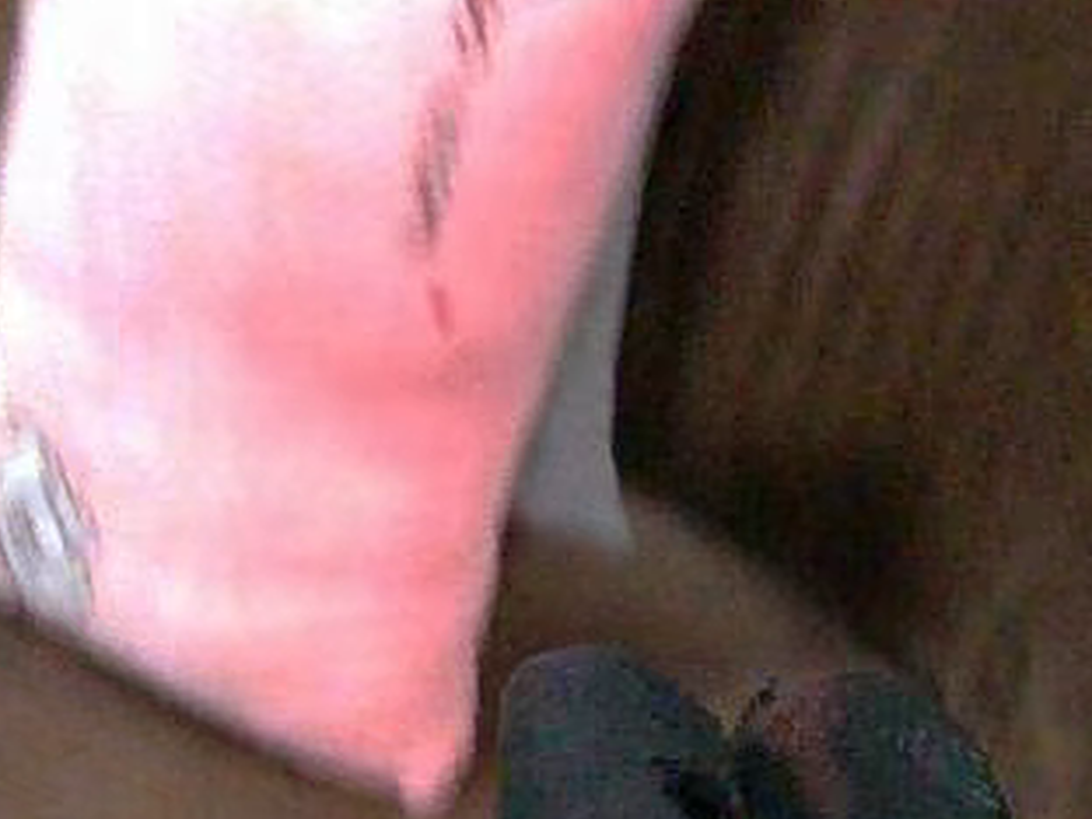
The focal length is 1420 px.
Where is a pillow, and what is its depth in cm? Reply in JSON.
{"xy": [355, 19], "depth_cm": 48.1}
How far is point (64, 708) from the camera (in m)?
0.615
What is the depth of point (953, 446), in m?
0.645
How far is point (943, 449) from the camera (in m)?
0.649
